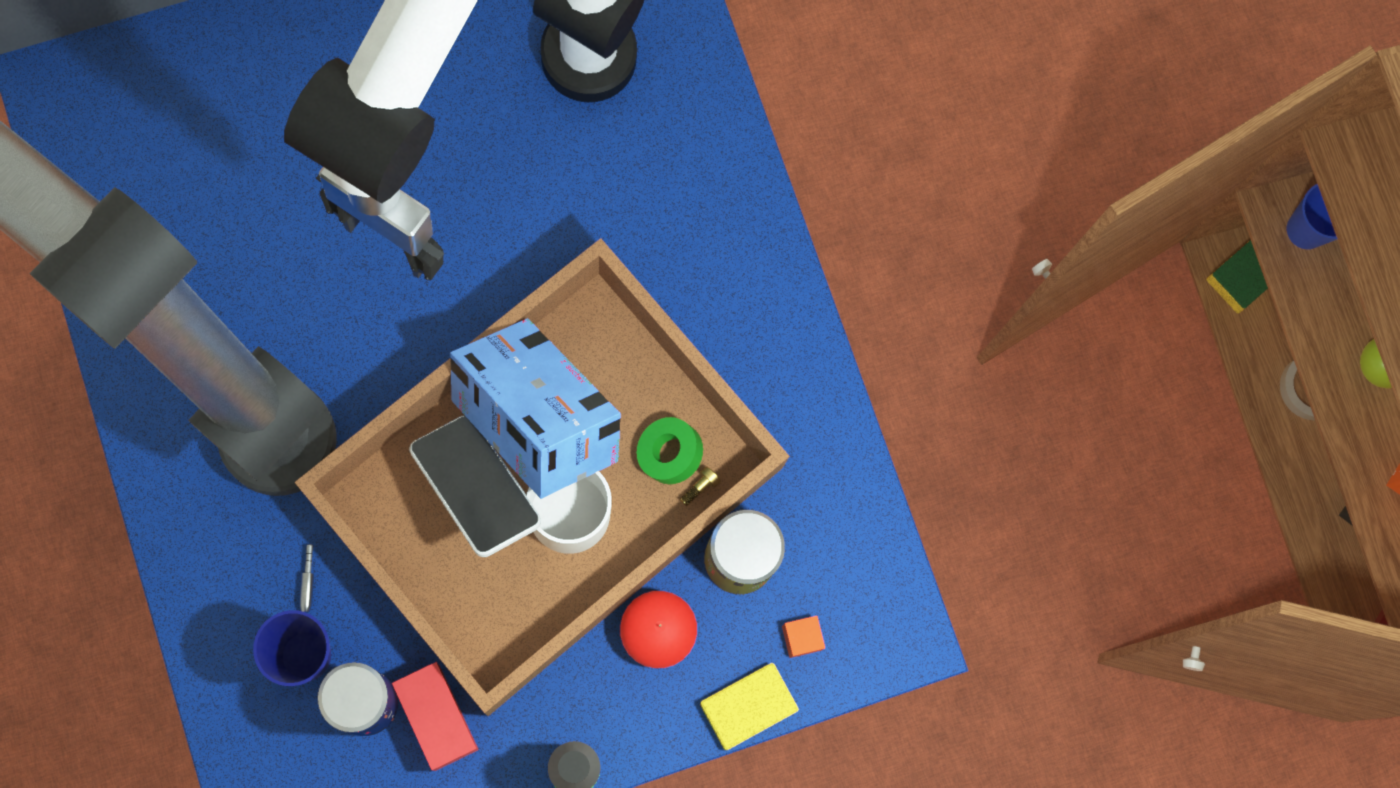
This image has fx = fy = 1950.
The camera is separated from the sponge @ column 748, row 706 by 6.5 feet.
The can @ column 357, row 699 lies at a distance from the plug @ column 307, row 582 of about 0.6 feet.
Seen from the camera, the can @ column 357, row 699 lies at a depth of 6.1 feet.
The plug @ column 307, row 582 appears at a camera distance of 6.6 feet.
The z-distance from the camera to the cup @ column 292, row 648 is 6.6 feet.
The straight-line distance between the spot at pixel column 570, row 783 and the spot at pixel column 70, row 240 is 2.3 feet.
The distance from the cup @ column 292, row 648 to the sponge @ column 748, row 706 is 1.5 feet.
